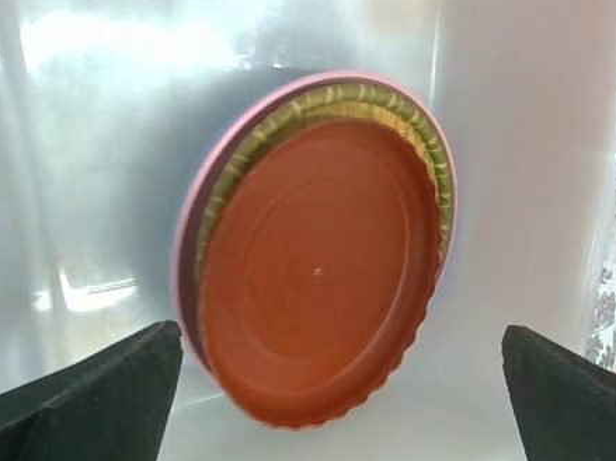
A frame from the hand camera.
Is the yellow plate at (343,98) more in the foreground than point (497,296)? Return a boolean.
True
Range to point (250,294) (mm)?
About 287mm.
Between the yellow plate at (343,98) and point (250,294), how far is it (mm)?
approx 111mm
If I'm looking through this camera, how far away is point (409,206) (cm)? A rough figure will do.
Close to 34cm.
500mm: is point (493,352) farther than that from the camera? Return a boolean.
False
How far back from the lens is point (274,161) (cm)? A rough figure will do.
27cm.
